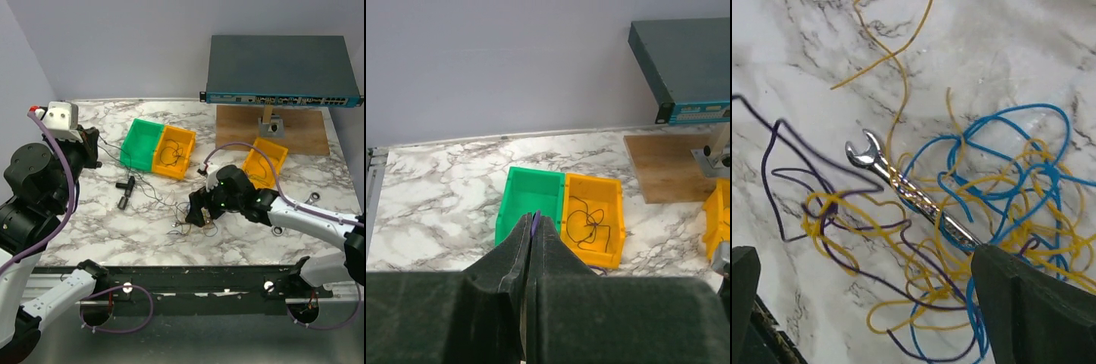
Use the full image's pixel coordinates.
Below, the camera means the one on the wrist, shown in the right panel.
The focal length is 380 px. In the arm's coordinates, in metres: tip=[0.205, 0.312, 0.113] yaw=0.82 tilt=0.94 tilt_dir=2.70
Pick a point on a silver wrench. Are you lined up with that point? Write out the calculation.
Silver wrench: pixel (907, 186)
Where the gripper would land if lowered straight down: (929, 234)
Gap right in the picture ~ -0.014 m
Gap up in the picture ~ 0.031 m
Picture right, in the arm's axes = (cos(yaw), sin(yaw)) = (cos(0.82), sin(0.82)) = (0.682, 0.731)
Picture up, in the arm's axes = (-sin(yaw), cos(yaw)) = (-0.731, 0.682)
Move = gap right * picture right + gap up * picture up = -0.014 * (0.682, 0.731) + 0.031 * (-0.731, 0.682) = (-0.032, 0.011) m
Target = tip + move = (0.205, 0.312) + (-0.032, 0.011) = (0.173, 0.323) m
Distance to move = sqrt((-0.032)**2 + 0.011**2) = 0.034 m
Lined up (within 0.02 m)? 0.034 >= 0.02, so no
